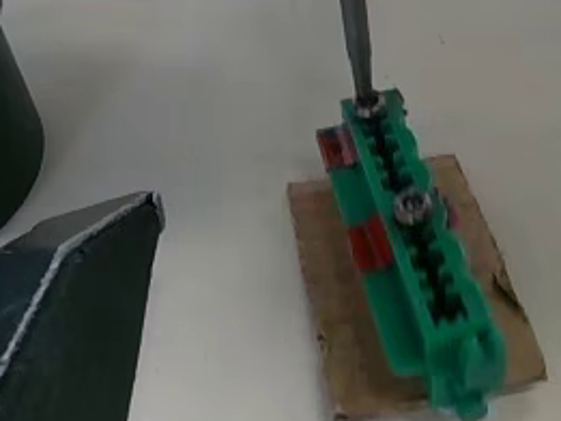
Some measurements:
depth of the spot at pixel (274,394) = 11.0 cm
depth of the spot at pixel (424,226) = 10.6 cm
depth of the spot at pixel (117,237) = 8.9 cm
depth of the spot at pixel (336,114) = 13.9 cm
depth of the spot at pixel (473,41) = 14.8 cm
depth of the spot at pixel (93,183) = 13.6 cm
